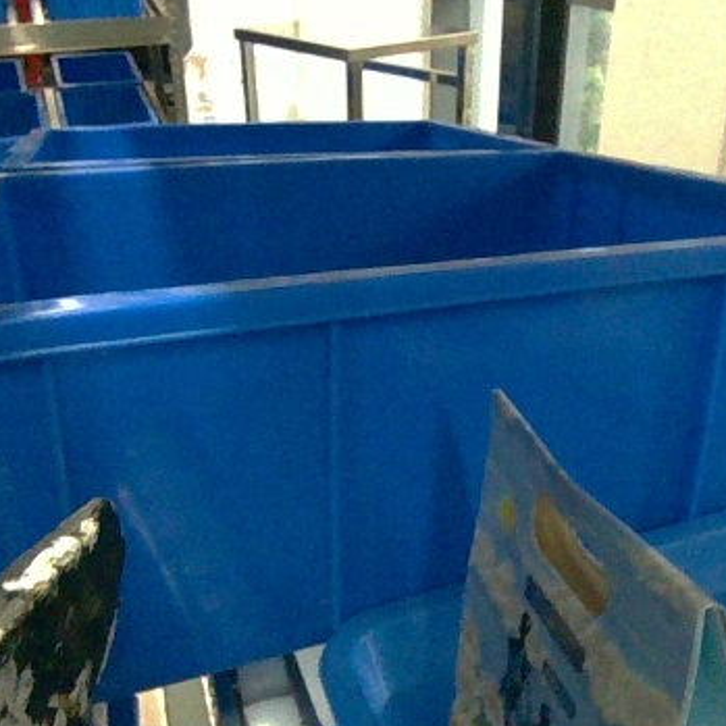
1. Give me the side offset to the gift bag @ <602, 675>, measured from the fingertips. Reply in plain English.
Close to 4.3cm right.
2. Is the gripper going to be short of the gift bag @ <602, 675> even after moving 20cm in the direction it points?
No
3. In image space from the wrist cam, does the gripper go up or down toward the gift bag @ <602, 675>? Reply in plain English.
The gripper should go down.
